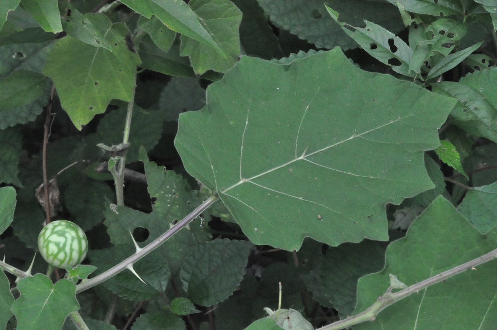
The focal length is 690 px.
- the thorny stem located at (146, 248) long side: 3.5 in.
- the round unripe fruit z distance from camera: 14.2 in.
- required jaw opening for the round unripe fruit: 1.0 in.
- width across the thin twig located at (45, 155): 0.1 in.
- the small green leaf located at (95, 75) physical width: 1.9 in.
- the leaf with insect holes located at (312, 147) distance from lens: 14.2 in.
